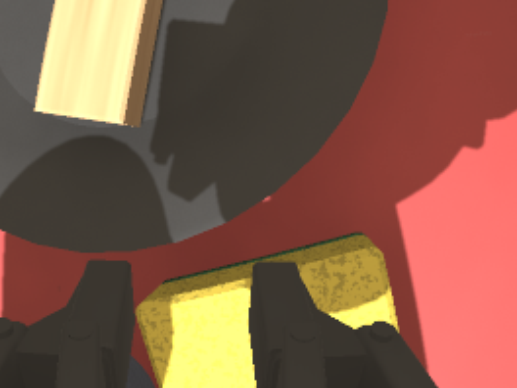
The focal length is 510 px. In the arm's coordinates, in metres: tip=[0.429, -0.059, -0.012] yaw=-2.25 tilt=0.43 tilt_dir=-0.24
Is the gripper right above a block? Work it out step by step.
Block: at (104, 22)
Spot straight below the gripper: (225, 250)
Offset right in the image ≈ -0.034 m
Offset up in the image ≈ 0.071 m
Image right, in the arm's axes = (cos(yaw), sin(yaw)) = (cos(-2.25), sin(-2.25)) = (-0.628, -0.778)
Image up, in the arm's axes = (-sin(yaw), cos(yaw)) = (0.778, -0.628)
Move = offset right * image right + offset up * image up = -0.034 * (-0.628, -0.778) + 0.071 * (0.778, -0.628) = (0.077, -0.018) m
Target = tip + move = (0.429, -0.059) + (0.077, -0.018) = (0.506, -0.077) m
Length of the move = sqrt(0.077^2 + (-0.018)^2) = 0.079 m
Lined up (within 0.02 m)? 0.079 >= 0.02, so no
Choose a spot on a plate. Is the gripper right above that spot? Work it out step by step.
Plate: at (222, 40)
Spot straight below the gripper: (225, 250)
Offset right in the image ≈ 0.000 m
Offset up in the image ≈ 0.069 m
Image right, in the arm's axes = (cos(yaw), sin(yaw)) = (cos(-2.25), sin(-2.25)) = (-0.628, -0.778)
Image up, in the arm's axes = (-sin(yaw), cos(yaw)) = (0.778, -0.628)
Move = offset right * image right + offset up * image up = 0.000 * (-0.628, -0.778) + 0.069 * (0.778, -0.628) = (0.054, -0.043) m
Target = tip + move = (0.429, -0.059) + (0.054, -0.043) = (0.483, -0.102) m
Length of the move = sqrt(0.054^2 + (-0.043)^2) = 0.069 m
Lined up (within 0.02 m)? 0.069 >= 0.02, so no
